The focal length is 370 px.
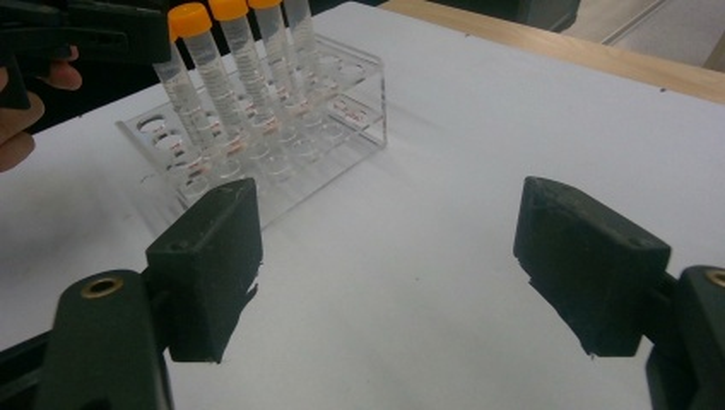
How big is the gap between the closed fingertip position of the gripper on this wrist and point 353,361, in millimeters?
104

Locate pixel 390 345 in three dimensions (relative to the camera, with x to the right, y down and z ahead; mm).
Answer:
(15, 72, 189)

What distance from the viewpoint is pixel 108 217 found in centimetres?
26.9

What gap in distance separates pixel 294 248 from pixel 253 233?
0.144m

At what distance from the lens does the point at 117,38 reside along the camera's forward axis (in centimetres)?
17.6

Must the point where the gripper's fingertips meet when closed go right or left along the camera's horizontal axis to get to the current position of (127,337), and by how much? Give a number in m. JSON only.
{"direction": "left", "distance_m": 0.044}

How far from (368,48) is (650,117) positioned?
0.277 m

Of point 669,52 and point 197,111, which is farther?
point 669,52

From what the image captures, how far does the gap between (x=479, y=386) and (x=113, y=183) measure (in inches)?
11.81

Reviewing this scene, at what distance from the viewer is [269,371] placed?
0.186m

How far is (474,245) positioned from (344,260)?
0.080 metres

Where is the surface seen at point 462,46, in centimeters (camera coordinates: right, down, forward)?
(10.9, -17.1, 40.2)

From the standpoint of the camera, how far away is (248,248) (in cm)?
9.1

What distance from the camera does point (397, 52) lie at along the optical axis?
0.408 metres

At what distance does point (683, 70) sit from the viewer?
0.367m

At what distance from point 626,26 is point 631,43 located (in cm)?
19.2

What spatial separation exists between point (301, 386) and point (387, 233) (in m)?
0.103

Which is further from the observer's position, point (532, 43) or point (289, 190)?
point (532, 43)

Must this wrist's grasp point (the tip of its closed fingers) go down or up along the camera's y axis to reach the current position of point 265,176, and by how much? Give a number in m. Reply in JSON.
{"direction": "up", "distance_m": 0.025}

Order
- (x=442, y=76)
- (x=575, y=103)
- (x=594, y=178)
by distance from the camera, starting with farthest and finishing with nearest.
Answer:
(x=442, y=76) → (x=575, y=103) → (x=594, y=178)

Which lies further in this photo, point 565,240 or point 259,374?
point 259,374

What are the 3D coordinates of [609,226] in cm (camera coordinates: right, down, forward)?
(5.0, 0.4, 7.4)

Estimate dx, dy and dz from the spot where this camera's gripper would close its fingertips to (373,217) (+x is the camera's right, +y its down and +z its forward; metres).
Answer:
(-0.001, 0.002, 0.136)

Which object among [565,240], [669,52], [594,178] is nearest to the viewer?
[565,240]

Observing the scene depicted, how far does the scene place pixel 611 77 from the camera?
1.101 ft

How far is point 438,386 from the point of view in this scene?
0.174m

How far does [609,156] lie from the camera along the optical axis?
0.268 meters
